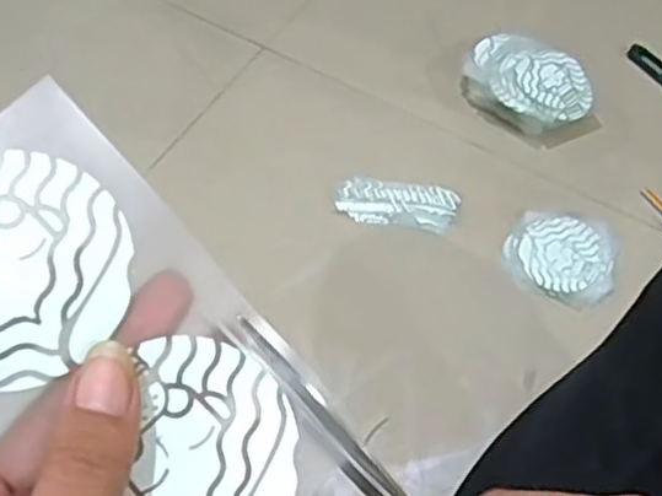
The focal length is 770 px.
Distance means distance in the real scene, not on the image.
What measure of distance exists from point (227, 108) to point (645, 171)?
1.354 ft

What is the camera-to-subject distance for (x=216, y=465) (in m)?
0.221

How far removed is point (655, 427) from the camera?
1.310ft

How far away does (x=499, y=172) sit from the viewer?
2.451 feet

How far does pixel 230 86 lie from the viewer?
2.591 feet

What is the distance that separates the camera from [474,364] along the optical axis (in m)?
0.641

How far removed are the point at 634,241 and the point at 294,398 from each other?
56.7 centimetres

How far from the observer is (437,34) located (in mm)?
846

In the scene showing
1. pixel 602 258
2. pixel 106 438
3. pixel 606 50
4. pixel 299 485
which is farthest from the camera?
pixel 606 50

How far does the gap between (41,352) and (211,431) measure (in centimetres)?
5.3

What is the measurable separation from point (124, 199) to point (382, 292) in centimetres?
45.9

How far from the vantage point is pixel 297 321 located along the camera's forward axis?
0.644 metres

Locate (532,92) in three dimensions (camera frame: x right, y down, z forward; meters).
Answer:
(0.192, -0.148, 0.748)

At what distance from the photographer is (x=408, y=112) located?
30.92 inches

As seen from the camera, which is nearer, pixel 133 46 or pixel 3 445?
pixel 3 445

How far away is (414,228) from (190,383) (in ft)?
1.628

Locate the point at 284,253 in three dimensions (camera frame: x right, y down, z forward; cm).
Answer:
(-4.2, 0.5, 69.0)

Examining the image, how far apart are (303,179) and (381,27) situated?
0.219 metres

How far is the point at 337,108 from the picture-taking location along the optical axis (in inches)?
30.95

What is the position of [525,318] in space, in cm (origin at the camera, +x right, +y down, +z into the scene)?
(16.4, 6.0, 66.4)

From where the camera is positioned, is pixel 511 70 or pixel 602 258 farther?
pixel 511 70

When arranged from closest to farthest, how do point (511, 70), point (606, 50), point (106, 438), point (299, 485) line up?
point (106, 438)
point (299, 485)
point (511, 70)
point (606, 50)

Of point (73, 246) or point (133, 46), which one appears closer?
point (73, 246)
